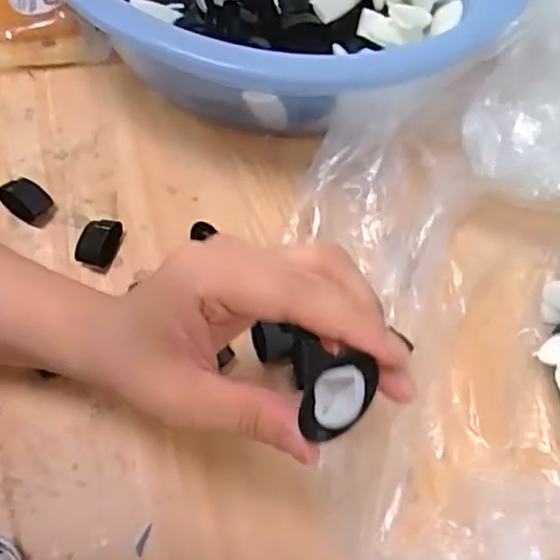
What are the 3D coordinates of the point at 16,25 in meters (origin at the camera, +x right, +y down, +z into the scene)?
(-0.193, -0.186, 0.442)

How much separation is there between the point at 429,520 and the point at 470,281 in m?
0.155

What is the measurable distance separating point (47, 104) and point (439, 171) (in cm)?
28.7

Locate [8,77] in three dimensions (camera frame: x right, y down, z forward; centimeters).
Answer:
(-20.7, -15.4, 46.0)

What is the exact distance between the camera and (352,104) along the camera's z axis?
0.417 meters

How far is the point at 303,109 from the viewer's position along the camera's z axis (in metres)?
0.412

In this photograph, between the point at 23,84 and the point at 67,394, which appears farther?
the point at 23,84

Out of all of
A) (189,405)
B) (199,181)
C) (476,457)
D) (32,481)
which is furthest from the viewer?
(199,181)

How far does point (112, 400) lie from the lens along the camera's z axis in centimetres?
34.6

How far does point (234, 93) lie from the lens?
1.290 feet

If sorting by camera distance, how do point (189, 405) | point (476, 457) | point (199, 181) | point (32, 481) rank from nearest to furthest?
point (189, 405), point (32, 481), point (476, 457), point (199, 181)

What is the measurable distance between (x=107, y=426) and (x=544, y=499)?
223 millimetres

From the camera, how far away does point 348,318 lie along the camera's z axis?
0.205m

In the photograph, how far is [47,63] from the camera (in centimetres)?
46.1

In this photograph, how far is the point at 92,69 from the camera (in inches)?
18.49

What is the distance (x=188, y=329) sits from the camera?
0.221 metres

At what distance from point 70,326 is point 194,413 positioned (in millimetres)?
74

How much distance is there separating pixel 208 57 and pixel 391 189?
0.152 metres

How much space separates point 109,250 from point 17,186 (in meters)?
0.072

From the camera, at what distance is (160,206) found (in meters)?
0.414

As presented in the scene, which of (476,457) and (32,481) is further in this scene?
(476,457)

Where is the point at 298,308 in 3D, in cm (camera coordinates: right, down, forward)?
(0.5, 0.9, 20.6)

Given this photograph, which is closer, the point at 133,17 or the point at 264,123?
the point at 133,17
